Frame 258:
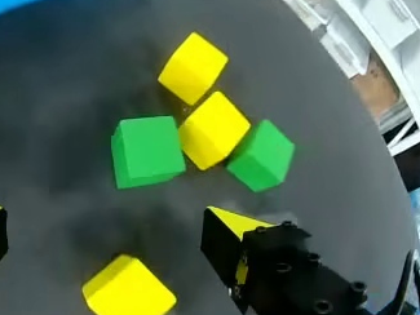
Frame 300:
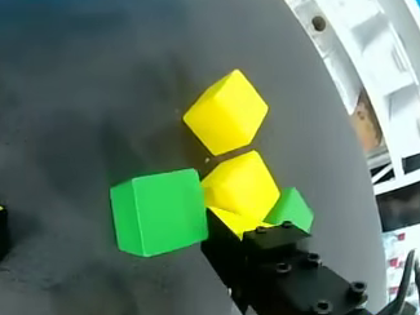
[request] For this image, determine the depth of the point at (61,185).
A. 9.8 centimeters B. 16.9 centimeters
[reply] A
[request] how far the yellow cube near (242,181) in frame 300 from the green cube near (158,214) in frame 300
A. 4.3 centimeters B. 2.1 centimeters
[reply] A
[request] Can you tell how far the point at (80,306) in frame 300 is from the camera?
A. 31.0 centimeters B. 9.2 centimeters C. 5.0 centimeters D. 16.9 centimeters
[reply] B
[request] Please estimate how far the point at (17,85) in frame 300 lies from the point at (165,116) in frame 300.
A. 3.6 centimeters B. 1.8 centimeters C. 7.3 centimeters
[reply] C
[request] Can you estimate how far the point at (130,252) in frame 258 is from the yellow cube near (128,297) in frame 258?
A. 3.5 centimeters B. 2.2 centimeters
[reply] A
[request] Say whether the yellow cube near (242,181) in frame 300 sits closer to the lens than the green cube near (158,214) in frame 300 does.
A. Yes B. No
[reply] B
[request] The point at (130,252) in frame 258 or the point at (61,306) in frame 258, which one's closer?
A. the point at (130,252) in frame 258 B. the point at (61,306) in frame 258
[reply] B
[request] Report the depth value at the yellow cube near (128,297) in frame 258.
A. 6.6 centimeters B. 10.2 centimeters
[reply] B
